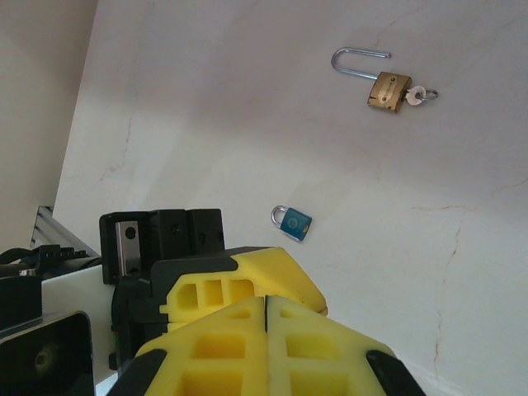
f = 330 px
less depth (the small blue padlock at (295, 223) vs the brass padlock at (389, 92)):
The brass padlock
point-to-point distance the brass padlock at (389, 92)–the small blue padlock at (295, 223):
14 cm
